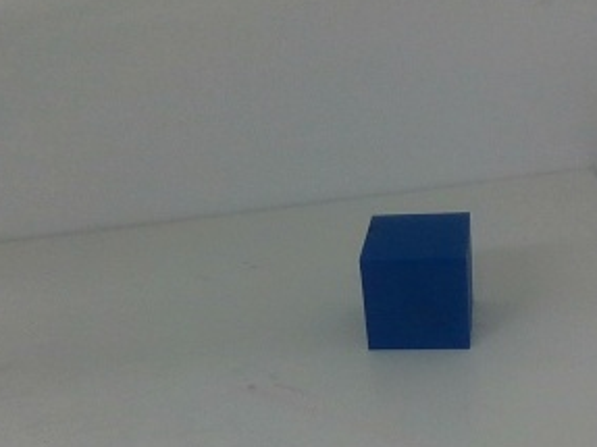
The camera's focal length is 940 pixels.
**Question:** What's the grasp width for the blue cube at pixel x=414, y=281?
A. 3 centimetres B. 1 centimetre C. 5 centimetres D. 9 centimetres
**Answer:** C

